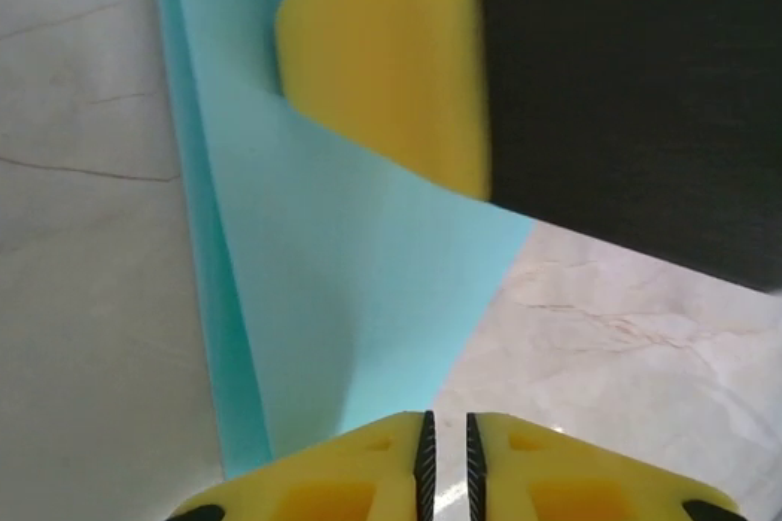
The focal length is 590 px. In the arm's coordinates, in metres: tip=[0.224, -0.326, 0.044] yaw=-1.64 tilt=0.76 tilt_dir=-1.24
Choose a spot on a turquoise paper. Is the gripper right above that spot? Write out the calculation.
Turquoise paper: at (350, 277)
Where the gripper would land: (364, 388)
Gap right in the picture ≈ -0.002 m
Gap up in the picture ≈ 0.023 m
Picture right, in the arm's axes = (cos(yaw), sin(yaw)) = (cos(-1.64), sin(-1.64)) = (-0.069, -0.998)
Picture up, in the arm's axes = (-sin(yaw), cos(yaw)) = (0.998, -0.069)
Move = gap right * picture right + gap up * picture up = -0.002 * (-0.069, -0.998) + 0.023 * (0.998, -0.069) = (0.023, 0.000) m
New position = tip + move = (0.224, -0.326) + (0.023, 0.000) = (0.247, -0.326) m
Length of the move = sqrt(0.023^2 + 0.000^2) = 0.023 m
Lined up (within 0.02 m)? 0.023 >= 0.02, so no
